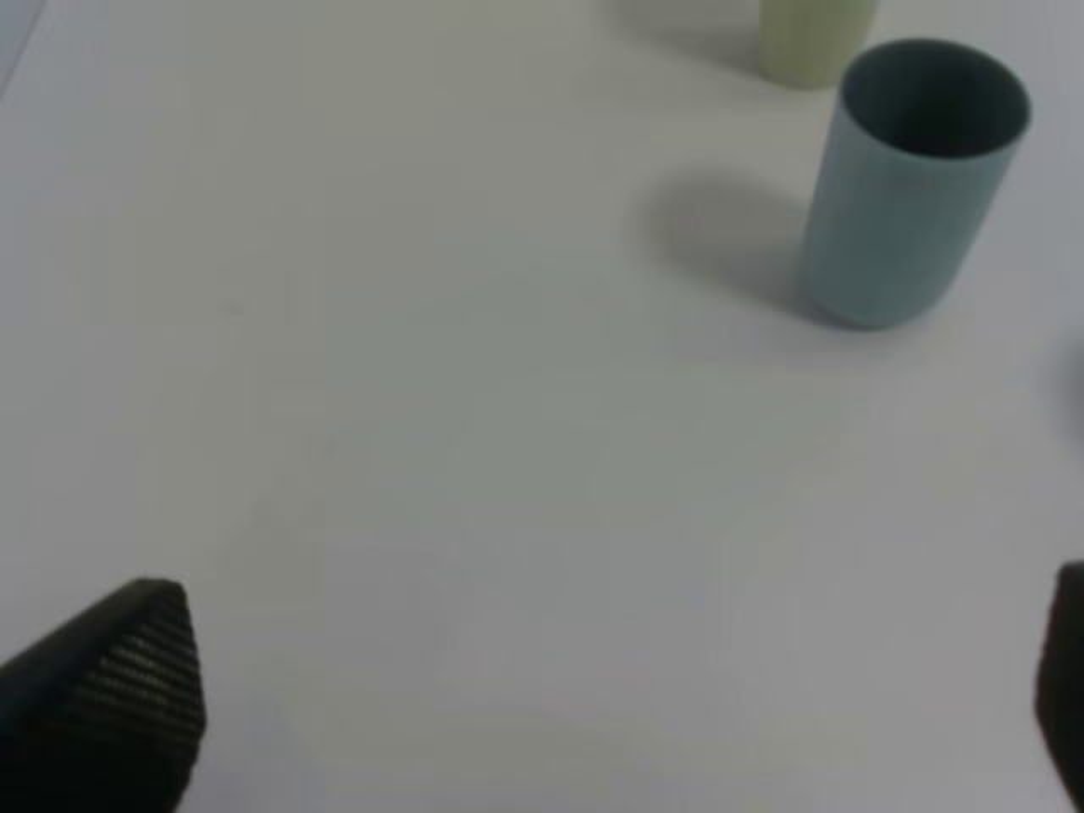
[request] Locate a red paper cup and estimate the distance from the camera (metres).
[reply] I'd need a view that shows the red paper cup, and this one doesn't.
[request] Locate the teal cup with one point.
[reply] (907, 178)
